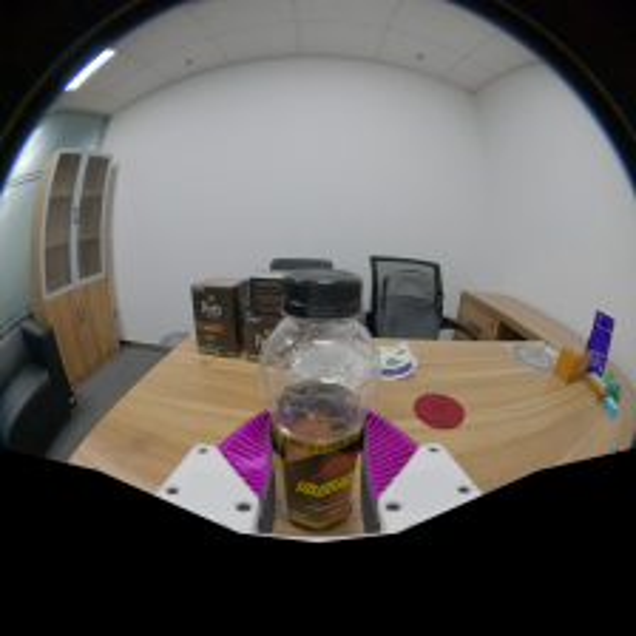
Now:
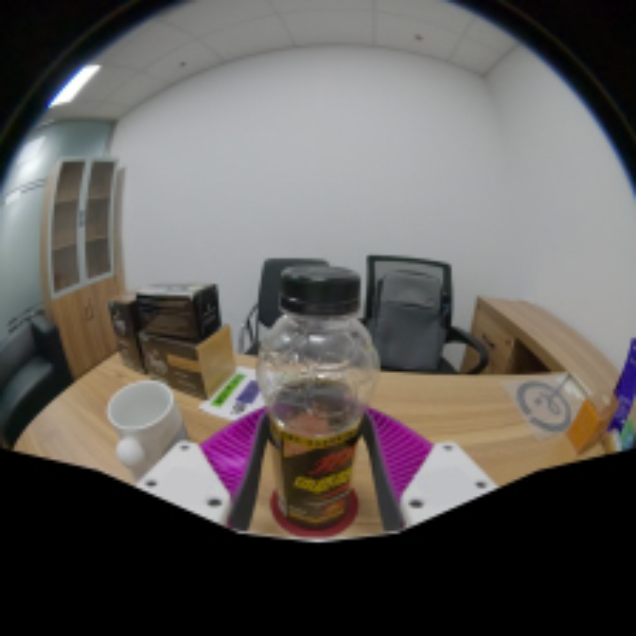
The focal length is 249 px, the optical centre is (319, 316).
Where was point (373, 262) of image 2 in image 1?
[375, 262]
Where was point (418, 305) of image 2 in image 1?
[417, 297]
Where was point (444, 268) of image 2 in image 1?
[434, 267]
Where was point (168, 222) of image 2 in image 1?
[166, 222]
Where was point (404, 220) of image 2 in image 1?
[396, 224]
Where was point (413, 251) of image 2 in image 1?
[403, 252]
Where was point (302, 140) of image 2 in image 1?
[305, 148]
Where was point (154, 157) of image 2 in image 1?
[151, 155]
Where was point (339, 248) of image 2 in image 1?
[338, 249]
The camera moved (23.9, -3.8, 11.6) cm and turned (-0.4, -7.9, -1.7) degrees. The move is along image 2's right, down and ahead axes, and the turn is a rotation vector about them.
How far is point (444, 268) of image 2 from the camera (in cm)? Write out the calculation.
Same point in image 1: (434, 267)
Lens distortion: too large to triangulate
Depth by eye ~ 108.7 cm
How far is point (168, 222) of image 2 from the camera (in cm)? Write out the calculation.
Same point in image 1: (166, 222)
Lens distortion: too large to triangulate
Depth by eye ~ 158.1 cm
